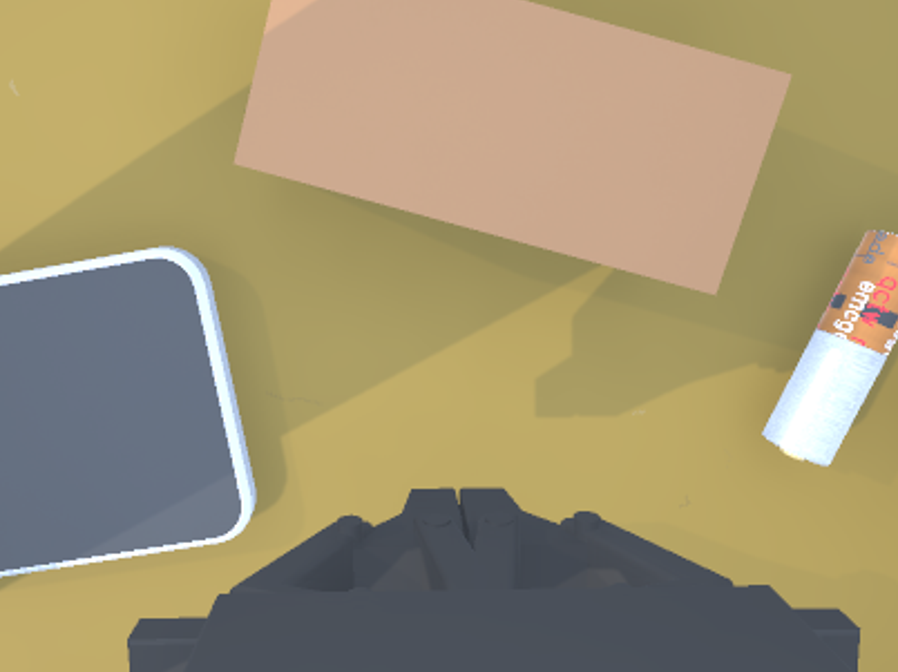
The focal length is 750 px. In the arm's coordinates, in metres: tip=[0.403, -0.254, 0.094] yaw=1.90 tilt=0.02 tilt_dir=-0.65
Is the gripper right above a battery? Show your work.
Battery: at (849, 344)
Spot straight below the gripper: (450, 464)
Error right in the picture ≈ 0.082 m
Error up in the picture ≈ 0.030 m
Picture right, in the arm's axes = (cos(yaw), sin(yaw)) = (cos(1.90), sin(1.90)) = (-0.323, 0.946)
Picture up, in the arm's axes = (-sin(yaw), cos(yaw)) = (-0.946, -0.323)
Move = error right × picture right + error up × picture up = 0.082 × (-0.323, 0.946) + 0.030 × (-0.946, -0.323) = (-0.055, 0.068) m
Goal = tip + move = (0.403, -0.254) + (-0.055, 0.068) = (0.348, -0.186) m
Length of the move = √((-0.055)² + 0.068²) = 0.087 m
Lined up (within 0.02 m)? 0.087 ≥ 0.02, so no
